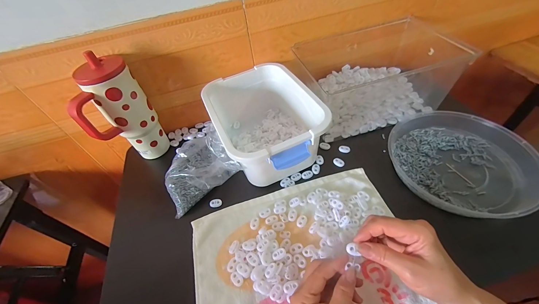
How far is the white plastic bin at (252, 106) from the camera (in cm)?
48.7
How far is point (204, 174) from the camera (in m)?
0.425
